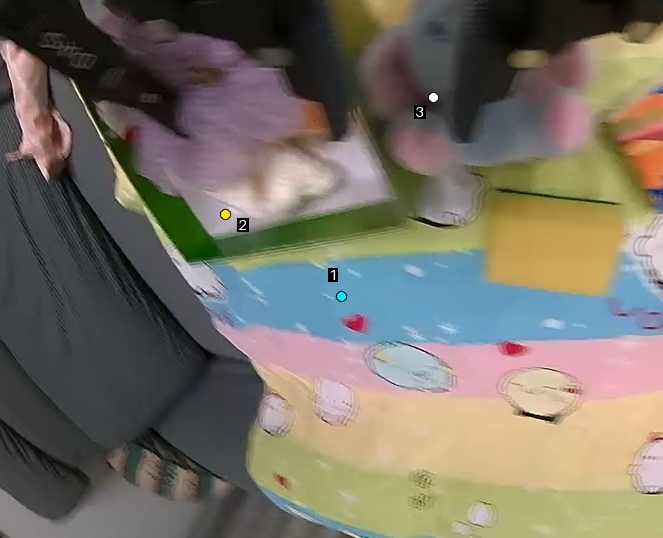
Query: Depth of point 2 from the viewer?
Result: 335 millimetres
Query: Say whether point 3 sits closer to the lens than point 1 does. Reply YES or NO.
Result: YES
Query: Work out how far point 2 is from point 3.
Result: 229 millimetres
